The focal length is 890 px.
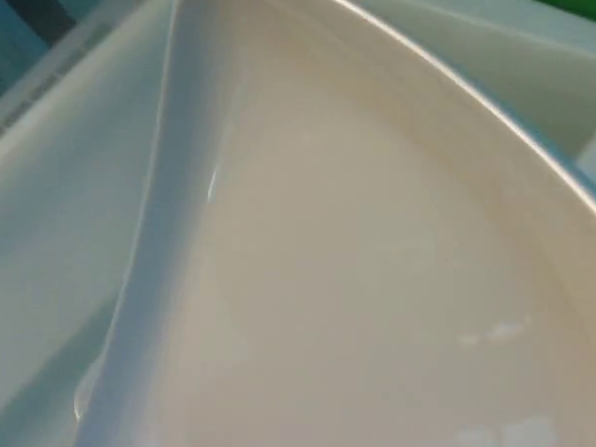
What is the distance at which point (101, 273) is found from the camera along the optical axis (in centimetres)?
71.9

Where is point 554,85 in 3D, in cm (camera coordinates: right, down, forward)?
(14.3, -7.8, 49.3)

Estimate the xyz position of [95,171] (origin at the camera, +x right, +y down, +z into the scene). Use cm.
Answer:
(-15.1, -3.9, 69.4)

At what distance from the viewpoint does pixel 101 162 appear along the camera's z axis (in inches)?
27.37

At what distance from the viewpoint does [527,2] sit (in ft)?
1.620

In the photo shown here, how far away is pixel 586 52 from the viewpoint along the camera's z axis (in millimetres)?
453

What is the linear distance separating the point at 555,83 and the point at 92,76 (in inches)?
13.56

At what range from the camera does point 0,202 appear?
653mm

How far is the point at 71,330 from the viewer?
2.336 feet

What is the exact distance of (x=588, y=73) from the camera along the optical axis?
457mm

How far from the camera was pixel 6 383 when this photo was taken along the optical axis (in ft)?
2.266

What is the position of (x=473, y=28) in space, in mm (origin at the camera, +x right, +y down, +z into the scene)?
(102, -114, 521)

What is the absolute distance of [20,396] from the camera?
69.5 centimetres
